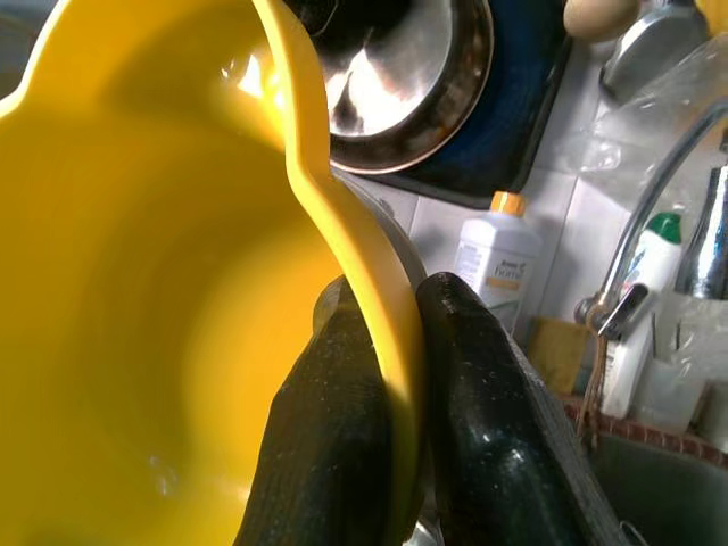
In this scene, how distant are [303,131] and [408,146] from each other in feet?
1.675

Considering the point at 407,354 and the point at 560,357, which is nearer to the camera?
the point at 407,354

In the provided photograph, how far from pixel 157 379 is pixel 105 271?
0.039m

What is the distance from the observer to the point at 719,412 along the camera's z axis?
52.2cm

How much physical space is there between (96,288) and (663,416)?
606 millimetres

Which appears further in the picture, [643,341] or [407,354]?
[643,341]

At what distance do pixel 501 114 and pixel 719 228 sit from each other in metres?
0.259

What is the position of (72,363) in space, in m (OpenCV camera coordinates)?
(-0.093, 0.031, 0.143)

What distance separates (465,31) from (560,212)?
25.2 centimetres

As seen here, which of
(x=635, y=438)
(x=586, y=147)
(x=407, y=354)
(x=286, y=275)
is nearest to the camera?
(x=407, y=354)

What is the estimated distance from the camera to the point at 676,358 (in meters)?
0.520

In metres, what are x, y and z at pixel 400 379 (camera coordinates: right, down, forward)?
(0.005, 0.015, 0.060)

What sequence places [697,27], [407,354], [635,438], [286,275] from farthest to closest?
1. [635,438]
2. [697,27]
3. [286,275]
4. [407,354]

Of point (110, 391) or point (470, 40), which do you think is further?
point (470, 40)

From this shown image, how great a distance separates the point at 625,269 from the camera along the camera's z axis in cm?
54.7

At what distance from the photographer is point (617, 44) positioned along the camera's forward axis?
1.649ft

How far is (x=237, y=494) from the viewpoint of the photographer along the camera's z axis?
0.142 metres

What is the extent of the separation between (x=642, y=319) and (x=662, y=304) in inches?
1.09

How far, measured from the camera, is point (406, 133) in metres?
0.542

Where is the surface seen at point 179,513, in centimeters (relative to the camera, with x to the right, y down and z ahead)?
(-5.7, 7.6, 13.9)

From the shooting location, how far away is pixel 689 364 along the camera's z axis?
51.4 centimetres

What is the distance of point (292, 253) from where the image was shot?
0.137m

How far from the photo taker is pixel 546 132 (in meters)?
0.587
